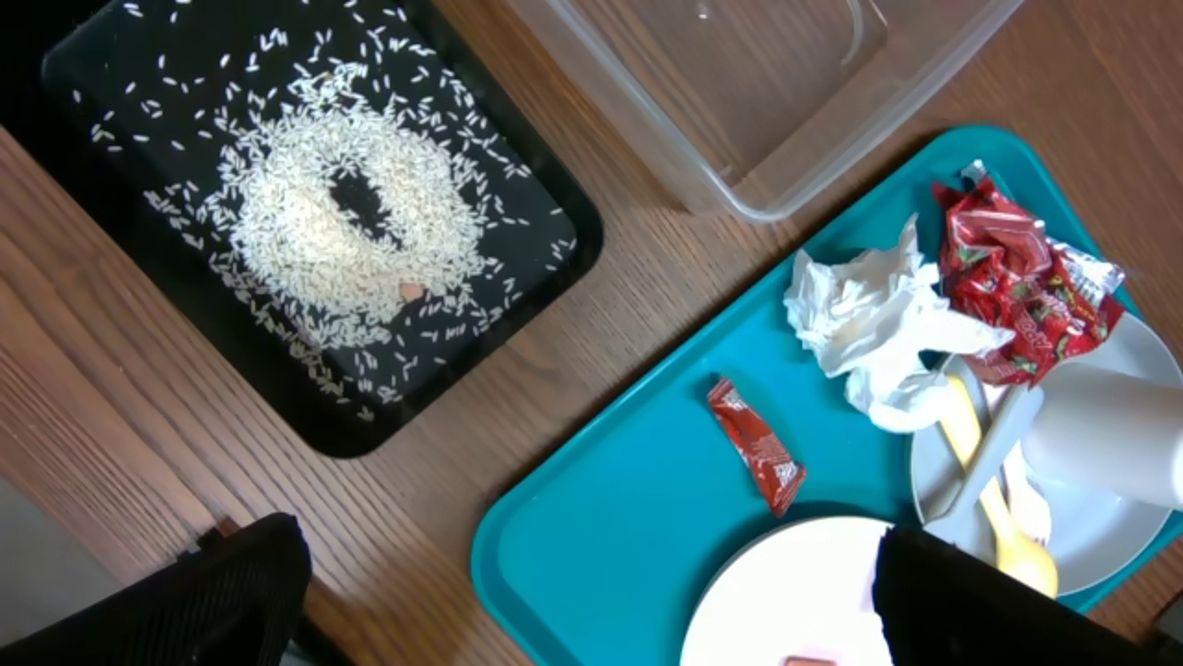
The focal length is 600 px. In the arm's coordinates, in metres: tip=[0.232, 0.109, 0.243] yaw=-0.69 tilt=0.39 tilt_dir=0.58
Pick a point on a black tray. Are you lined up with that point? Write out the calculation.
Black tray: pixel (535, 234)
Going straight down, the gripper lands at: (536, 355)
Gap right in the image ≈ -0.001 m
Gap up in the image ≈ 0.069 m
Image right, in the arm's axes = (cos(yaw), sin(yaw)) = (cos(-0.69), sin(-0.69)) = (0.771, -0.637)
Image up, in the arm's axes = (-sin(yaw), cos(yaw)) = (0.637, 0.771)
Move = gap right * image right + gap up * image up = -0.001 * (0.771, -0.637) + 0.069 * (0.637, 0.771) = (0.043, 0.054) m
New position = tip + move = (0.232, 0.109) + (0.043, 0.054) = (0.275, 0.163) m
Distance to move = sqrt(0.043^2 + 0.054^2) = 0.069 m
Lined up (within 0.02 m)? 0.069 >= 0.02, so no
